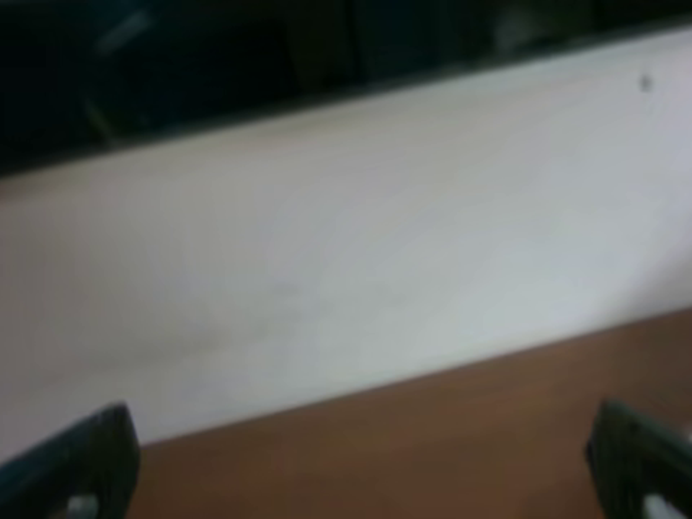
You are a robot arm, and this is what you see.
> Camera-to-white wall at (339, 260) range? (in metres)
0.494
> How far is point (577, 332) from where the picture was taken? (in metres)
0.534
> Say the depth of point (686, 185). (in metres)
0.494
